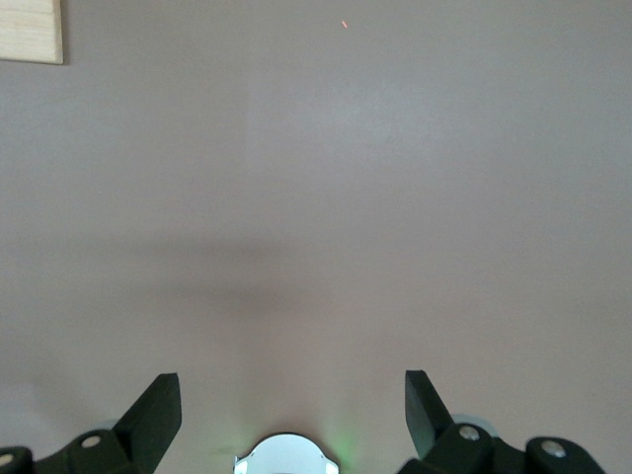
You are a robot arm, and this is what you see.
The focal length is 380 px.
Tell me the distance from the camera to the spot at (121, 312). Answer in centimeters. Round it.
approximately 64 cm

which is nearer, the spot at (298, 31) or the spot at (449, 398)
the spot at (298, 31)

Distance of the spot at (121, 312) relative to the spot at (449, 398)? Answer in centimeters. Round it.
approximately 60 cm

Depth of the spot at (556, 301) from the viewer? Answer in centimeters. Round it.
approximately 66 cm

Can you estimate how far the spot at (556, 301) is from the spot at (382, 160)? Answer in centimeters. Round it.
approximately 39 cm

Could you estimate how far the spot at (174, 161) is from the camera? Answer in centimeters. Round it.
approximately 60 cm

